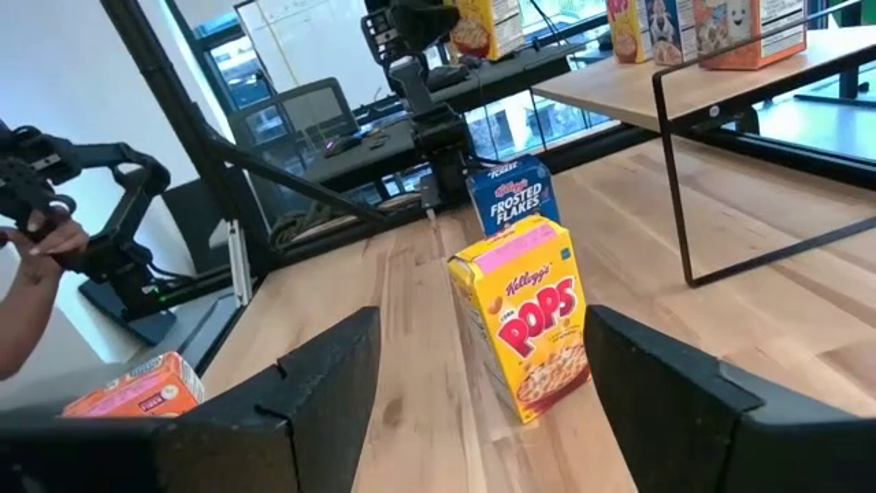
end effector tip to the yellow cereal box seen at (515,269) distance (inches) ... 6.4
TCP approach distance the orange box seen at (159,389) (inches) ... 5.2
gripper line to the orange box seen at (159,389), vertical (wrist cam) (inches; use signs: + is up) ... -5.0
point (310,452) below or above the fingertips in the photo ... below
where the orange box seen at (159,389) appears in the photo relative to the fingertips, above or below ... below
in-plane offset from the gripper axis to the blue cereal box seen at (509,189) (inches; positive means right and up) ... 1.9, -1.6
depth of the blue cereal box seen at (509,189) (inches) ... 16.4
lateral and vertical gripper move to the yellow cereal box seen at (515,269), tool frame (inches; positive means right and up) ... 1.2, -2.0
